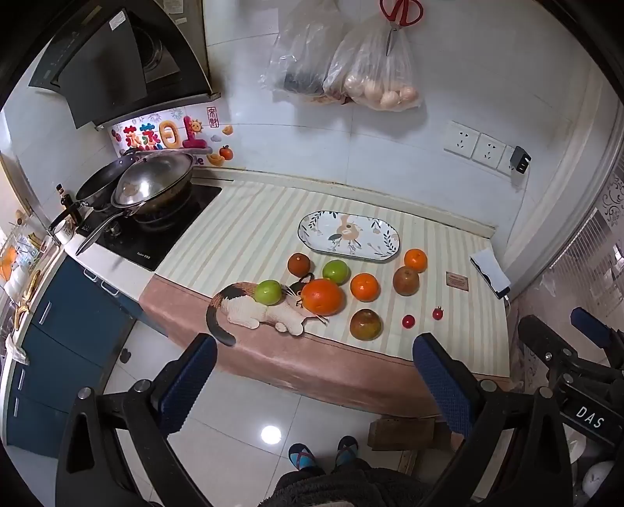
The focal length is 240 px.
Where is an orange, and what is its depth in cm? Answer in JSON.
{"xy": [365, 286], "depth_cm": 51.6}
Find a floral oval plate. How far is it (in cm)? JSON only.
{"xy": [358, 236], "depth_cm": 66.1}
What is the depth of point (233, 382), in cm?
110.8
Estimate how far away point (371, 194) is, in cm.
74.1
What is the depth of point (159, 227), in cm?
67.5
